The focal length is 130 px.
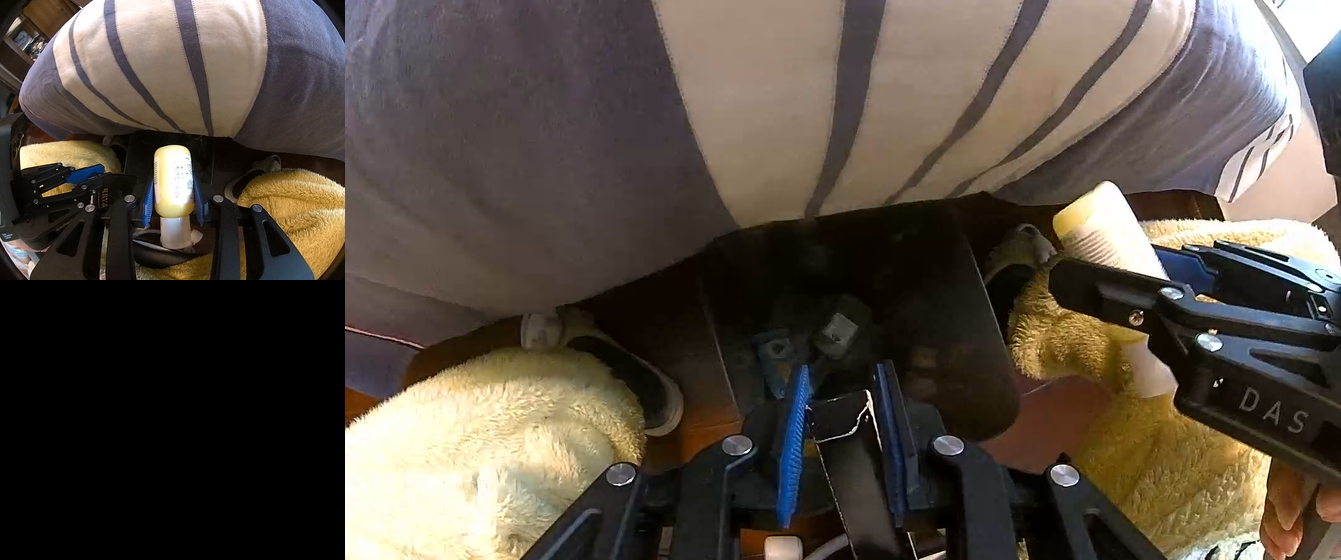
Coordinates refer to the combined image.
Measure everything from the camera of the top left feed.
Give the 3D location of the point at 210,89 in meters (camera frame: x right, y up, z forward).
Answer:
(0.030, 0.041, 0.097)

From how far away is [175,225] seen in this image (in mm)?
80

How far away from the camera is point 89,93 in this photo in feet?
0.40

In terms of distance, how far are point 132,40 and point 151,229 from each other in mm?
492

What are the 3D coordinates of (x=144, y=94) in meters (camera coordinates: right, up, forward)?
(-0.026, 0.045, 0.117)

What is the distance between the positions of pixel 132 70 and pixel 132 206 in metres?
0.10

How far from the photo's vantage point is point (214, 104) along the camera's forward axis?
4.57 inches

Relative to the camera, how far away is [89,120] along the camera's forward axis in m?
0.21

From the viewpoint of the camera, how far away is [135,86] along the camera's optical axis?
0.11 meters

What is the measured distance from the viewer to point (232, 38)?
0.174 ft

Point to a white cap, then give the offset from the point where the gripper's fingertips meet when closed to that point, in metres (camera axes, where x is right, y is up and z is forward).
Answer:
[175, 232], offset (0.001, -0.027, -0.053)

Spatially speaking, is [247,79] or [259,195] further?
[259,195]

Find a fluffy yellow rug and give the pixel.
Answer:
[302, 198]

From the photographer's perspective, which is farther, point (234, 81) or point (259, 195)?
point (259, 195)

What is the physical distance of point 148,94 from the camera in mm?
116

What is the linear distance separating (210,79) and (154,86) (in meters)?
0.05

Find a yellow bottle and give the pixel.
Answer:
[172,181]

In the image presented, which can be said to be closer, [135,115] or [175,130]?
[135,115]

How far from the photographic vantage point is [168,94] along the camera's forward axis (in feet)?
0.37

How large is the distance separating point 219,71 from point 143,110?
9.9cm
